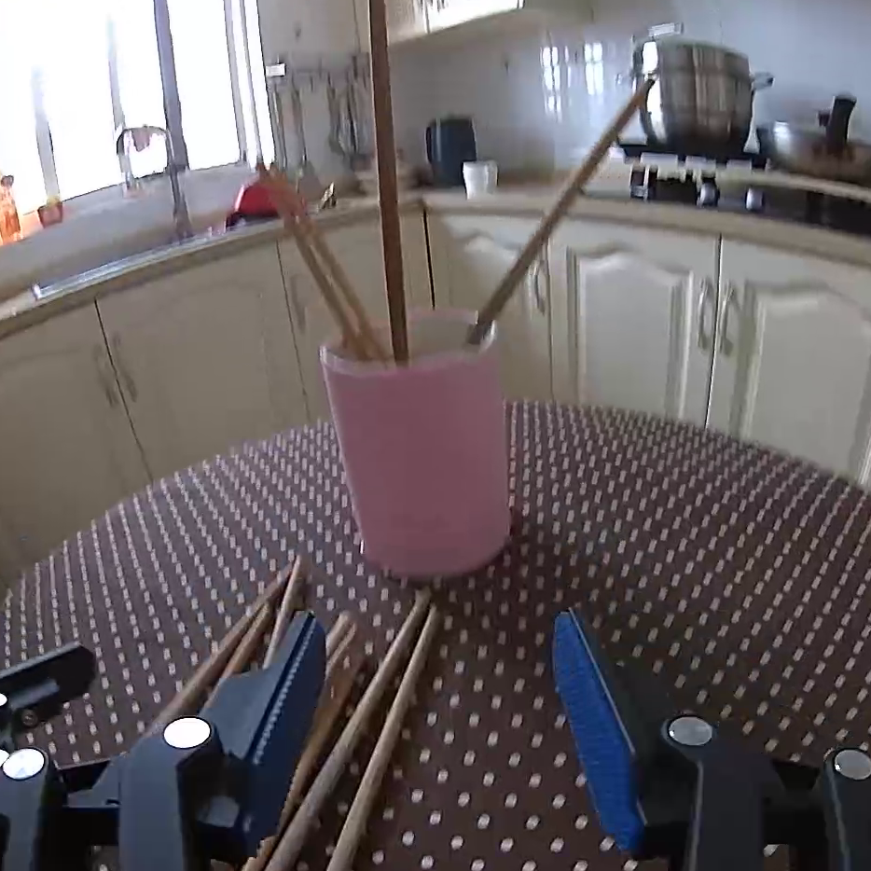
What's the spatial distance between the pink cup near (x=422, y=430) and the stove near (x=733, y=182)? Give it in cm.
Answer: 116.7
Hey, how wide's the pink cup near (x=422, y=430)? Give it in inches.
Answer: 3.4
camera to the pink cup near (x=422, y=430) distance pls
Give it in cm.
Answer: 26.6
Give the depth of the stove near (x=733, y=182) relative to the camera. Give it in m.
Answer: 1.010
